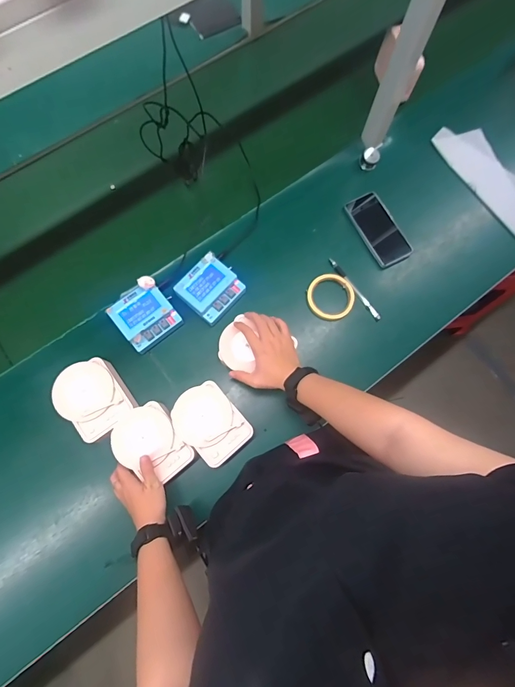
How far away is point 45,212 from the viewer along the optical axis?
829 millimetres

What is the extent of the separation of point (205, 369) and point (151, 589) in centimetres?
34.7

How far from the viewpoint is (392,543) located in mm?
219

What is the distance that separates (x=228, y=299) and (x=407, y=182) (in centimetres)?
47.5

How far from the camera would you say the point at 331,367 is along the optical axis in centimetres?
67.5

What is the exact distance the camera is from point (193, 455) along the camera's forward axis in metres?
0.574

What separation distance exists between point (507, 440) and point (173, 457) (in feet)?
4.794

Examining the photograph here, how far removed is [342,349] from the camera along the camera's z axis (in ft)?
2.234

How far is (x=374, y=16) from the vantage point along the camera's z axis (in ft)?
2.502

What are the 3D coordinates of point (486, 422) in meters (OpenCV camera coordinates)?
(0.977, 0.336, 1.443)

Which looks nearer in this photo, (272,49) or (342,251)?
(342,251)

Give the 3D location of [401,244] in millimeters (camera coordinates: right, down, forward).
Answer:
(307, -211, 722)

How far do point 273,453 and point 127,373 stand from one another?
33.1 cm

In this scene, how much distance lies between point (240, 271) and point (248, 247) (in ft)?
0.174

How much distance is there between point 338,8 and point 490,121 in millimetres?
571

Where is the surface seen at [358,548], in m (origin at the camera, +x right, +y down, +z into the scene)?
(0.066, 0.135, 0.223)

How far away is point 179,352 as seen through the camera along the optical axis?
2.152ft

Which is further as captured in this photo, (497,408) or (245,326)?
(497,408)

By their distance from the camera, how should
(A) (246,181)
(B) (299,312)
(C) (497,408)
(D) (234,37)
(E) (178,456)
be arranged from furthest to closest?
(C) (497,408) > (D) (234,37) > (A) (246,181) > (B) (299,312) > (E) (178,456)

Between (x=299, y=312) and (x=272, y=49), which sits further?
(x=272, y=49)

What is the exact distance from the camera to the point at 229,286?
649 mm

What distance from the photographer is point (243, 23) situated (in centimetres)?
84.1

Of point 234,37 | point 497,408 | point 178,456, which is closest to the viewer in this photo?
point 178,456
